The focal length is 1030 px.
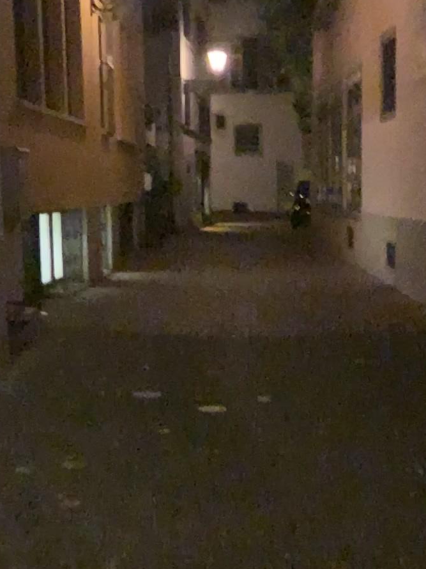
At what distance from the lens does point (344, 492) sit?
4.62 m

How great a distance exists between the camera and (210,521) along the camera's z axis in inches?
165

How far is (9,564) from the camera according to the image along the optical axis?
3682mm

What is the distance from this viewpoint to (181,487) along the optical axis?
4.62 m
